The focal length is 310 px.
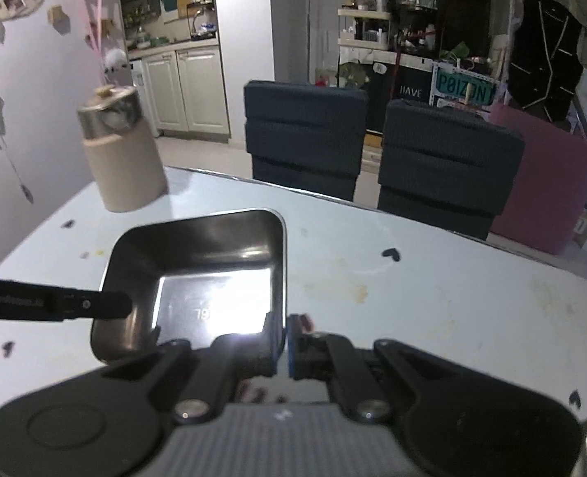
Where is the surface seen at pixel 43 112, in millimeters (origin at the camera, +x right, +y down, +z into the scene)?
(-859, -451, 726)

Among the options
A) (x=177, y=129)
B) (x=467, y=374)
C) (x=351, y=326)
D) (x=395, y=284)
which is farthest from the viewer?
(x=177, y=129)

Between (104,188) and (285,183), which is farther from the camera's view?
(285,183)

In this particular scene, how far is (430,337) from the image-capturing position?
12.94 inches

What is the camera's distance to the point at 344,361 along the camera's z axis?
0.08 m

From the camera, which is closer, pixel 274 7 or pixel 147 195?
pixel 147 195

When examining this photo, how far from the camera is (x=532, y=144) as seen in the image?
4.090 feet

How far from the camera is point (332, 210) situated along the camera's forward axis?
20.19 inches

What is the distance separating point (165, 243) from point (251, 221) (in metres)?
0.07

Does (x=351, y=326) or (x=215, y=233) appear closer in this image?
(x=215, y=233)

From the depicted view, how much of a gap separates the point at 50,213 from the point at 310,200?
3.248 ft

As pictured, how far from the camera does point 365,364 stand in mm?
74

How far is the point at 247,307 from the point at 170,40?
3.38 metres

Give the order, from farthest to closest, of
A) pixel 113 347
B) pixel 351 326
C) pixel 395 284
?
pixel 395 284, pixel 351 326, pixel 113 347

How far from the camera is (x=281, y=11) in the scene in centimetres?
170.5

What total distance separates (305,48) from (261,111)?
169.0 cm

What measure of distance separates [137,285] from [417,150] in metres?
0.76

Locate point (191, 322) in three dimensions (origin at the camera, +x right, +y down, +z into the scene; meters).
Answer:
(-0.067, 0.054, 0.187)

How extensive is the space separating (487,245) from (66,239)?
77.5 cm

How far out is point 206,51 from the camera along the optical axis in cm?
203.9

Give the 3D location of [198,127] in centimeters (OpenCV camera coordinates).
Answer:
(-87.1, -103.2, 260.8)

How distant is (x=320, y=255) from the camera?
434 mm

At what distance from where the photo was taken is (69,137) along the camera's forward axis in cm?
86.4
